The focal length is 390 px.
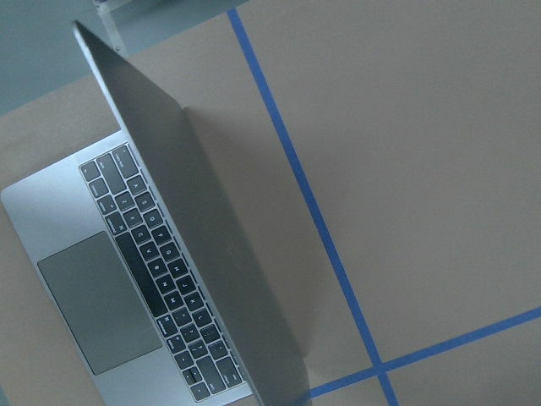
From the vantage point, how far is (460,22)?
1.219 ft

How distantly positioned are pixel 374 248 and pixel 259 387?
23.1 centimetres

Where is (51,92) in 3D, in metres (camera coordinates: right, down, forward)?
(-0.225, -0.115, 0.402)

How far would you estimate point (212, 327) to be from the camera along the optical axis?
400 millimetres

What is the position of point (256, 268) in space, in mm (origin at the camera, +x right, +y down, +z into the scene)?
(-14, 65, 399)

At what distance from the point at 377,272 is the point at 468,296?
0.310 feet

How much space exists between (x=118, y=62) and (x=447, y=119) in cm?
30.1

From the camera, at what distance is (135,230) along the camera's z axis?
39.6 centimetres

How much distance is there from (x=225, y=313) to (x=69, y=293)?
0.915ft

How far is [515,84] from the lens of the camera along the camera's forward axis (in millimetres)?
373

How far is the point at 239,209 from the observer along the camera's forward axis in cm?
40.4

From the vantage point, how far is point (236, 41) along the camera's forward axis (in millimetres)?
391

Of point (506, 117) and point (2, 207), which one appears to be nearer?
point (506, 117)

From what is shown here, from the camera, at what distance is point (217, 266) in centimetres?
23.8

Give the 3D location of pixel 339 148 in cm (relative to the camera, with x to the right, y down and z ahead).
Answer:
(6.9, -5.6, 39.3)

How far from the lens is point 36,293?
414 mm

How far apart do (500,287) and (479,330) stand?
0.05m

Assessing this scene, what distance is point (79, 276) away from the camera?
0.41 metres

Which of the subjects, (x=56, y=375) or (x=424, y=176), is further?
(x=56, y=375)

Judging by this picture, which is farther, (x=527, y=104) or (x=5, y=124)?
(x=5, y=124)

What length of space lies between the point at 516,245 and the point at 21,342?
1.715 feet
